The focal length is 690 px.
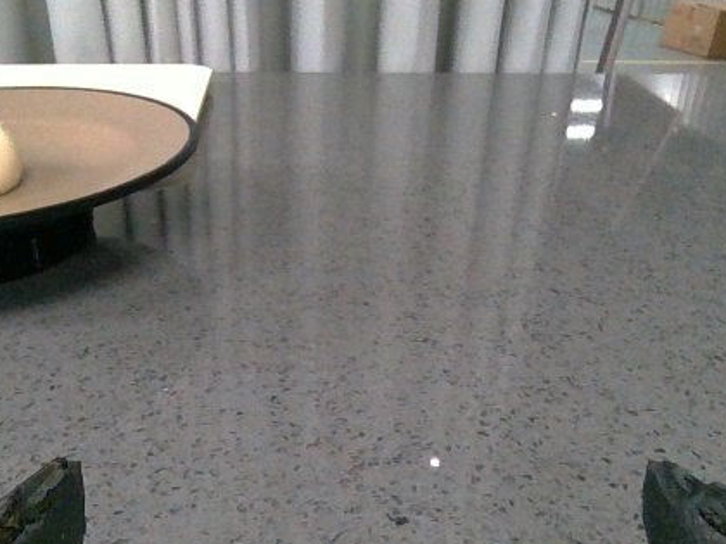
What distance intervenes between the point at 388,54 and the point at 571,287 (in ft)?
1.603

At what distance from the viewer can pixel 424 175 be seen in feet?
1.437

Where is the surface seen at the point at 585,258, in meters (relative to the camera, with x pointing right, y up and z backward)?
(0.103, 0.006, -0.336)

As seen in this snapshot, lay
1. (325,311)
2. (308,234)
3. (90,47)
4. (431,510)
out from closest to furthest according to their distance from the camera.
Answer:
(431,510)
(325,311)
(308,234)
(90,47)

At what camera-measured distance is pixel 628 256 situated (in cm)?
34.0

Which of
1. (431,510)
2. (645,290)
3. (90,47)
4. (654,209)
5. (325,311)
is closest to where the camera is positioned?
(431,510)

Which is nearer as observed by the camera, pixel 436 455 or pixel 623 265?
pixel 436 455

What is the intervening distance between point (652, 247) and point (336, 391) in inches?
7.87

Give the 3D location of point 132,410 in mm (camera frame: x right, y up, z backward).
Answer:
(-73, -43, -208)

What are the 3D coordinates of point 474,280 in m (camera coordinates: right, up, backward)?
(0.048, -0.004, -0.307)

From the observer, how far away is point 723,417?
8.89 inches

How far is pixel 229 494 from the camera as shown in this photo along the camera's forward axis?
0.178 meters

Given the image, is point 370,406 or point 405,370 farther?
point 405,370

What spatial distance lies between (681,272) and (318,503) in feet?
0.731

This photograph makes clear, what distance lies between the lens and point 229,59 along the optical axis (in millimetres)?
703

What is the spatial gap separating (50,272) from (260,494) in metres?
0.169

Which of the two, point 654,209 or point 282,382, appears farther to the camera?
point 654,209

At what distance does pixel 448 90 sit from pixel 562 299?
411 mm

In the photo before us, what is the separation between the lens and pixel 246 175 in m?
0.424

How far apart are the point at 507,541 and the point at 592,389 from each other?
0.081 metres

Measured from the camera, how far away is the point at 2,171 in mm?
305

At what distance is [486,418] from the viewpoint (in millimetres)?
217

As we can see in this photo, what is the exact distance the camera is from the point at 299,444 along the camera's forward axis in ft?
0.654
